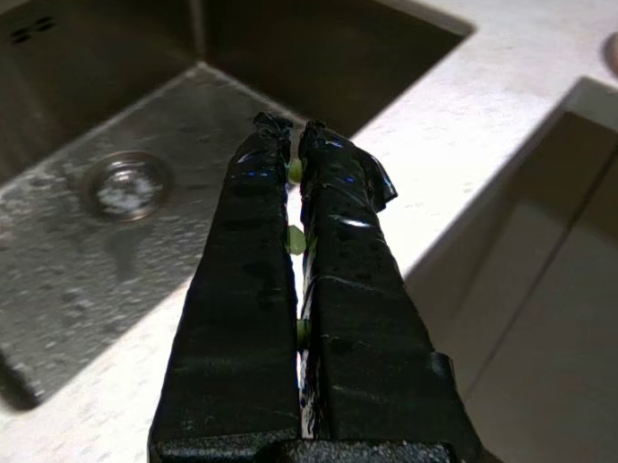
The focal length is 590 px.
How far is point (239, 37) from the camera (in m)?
0.782
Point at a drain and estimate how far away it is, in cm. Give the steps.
Position in the image: (126, 179)
Opposite edges: (85, 188), (170, 184)
Size in the image = sqrt((170 - 85)**2 + (188 - 184)**2) = 85 px
True size ~ 10.3 cm
Depth = focal length * true size / size in the image = 590 * 10.3 / 85 = 71.5 cm
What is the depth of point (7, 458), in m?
0.292
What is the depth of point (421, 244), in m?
0.376
